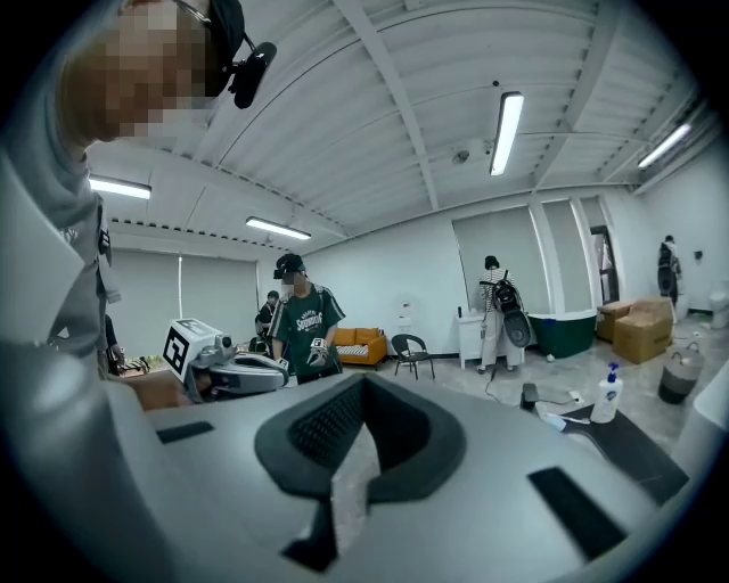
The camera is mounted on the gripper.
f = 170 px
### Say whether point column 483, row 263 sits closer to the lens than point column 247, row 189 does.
No.

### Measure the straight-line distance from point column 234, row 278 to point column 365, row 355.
Approximately 3.27m.

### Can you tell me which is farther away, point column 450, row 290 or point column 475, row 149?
It would be point column 450, row 290.

